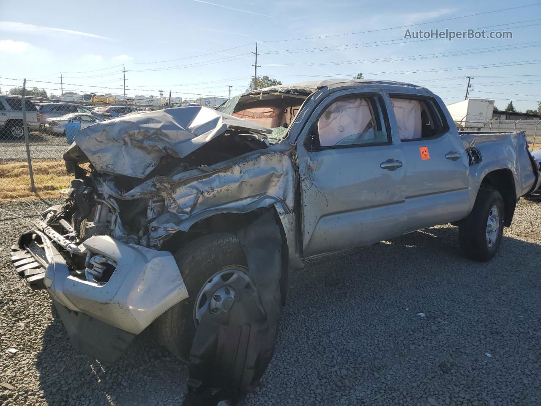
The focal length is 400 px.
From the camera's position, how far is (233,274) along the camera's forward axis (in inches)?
114

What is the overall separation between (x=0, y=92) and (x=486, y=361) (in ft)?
62.0

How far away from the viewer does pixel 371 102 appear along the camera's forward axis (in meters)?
3.94

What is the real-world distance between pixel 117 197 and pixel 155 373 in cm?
122

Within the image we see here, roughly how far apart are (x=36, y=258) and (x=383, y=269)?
3.55 m

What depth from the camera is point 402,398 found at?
8.35ft

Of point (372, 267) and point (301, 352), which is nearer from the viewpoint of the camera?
point (301, 352)

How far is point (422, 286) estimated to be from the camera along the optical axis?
14.1 feet

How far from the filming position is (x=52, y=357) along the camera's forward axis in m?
2.84

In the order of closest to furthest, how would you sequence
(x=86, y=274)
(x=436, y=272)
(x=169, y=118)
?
(x=86, y=274) < (x=169, y=118) < (x=436, y=272)

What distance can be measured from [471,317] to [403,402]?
148 centimetres

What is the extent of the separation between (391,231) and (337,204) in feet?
2.62

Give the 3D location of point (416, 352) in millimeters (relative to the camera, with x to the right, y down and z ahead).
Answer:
(1114, 1140, 3053)

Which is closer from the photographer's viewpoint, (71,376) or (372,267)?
(71,376)

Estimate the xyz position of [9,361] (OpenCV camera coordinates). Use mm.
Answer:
(-1798, 1094, 2766)

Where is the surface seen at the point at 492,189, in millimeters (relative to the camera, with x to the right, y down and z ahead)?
(2752, -165, 4973)

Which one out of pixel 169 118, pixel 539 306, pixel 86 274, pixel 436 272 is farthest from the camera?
pixel 436 272

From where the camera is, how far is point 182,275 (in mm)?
2592

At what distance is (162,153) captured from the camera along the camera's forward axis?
280 cm

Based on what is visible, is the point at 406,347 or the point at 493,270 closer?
the point at 406,347

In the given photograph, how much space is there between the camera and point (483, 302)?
12.9 ft

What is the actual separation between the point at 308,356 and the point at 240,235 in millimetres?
1027

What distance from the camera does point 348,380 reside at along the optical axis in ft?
8.86
